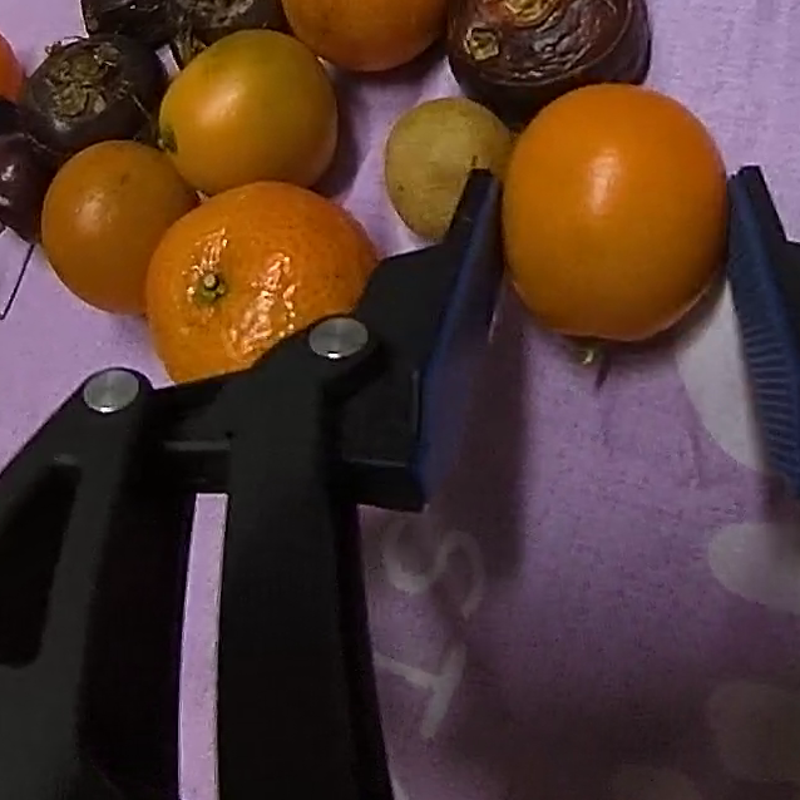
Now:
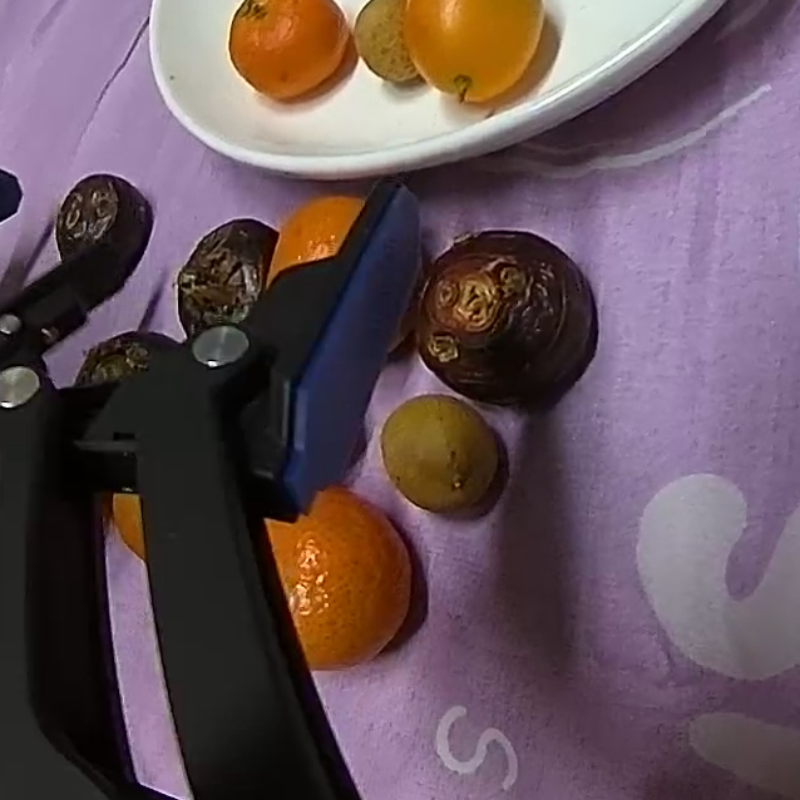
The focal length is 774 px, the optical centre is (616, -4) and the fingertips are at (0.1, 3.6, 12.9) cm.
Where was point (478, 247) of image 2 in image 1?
out of view
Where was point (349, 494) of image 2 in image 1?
[341, 208]
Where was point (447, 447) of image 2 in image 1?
[469, 151]
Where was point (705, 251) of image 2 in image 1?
out of view
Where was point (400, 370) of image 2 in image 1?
[422, 81]
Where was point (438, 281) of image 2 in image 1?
out of view
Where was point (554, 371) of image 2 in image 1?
[609, 71]
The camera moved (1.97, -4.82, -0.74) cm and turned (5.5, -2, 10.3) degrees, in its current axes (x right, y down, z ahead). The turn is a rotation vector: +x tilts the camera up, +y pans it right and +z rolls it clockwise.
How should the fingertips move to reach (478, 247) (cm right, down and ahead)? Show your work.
Same point in image 1: out of view, so can't triangulate
Estimated depth ~ 16.2 cm
Right of the camera ~ -3.0 cm
Down from the camera ~ 5.5 cm
Offset = (right, down, depth) - fingertips = (-3.0, 5.5, 16.2) - (0.1, 3.6, 12.9) = (-3.1, 1.9, 3.3) cm
Would closing now pinch that exact spot? no
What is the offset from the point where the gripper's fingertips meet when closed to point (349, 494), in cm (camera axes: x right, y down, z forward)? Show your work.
Same point in image 1: (341, 208)
Lens distortion: too large to triangulate
Estimated depth ~ 13.0 cm
Right of the camera ~ -5.6 cm
Down from the camera ~ 10.4 cm
Offset = (right, down, depth) - fingertips = (-5.6, 10.4, 13.0) - (0.1, 3.6, 12.9) = (-5.7, 6.8, 0.1) cm
Would closing now pinch that exact spot? no
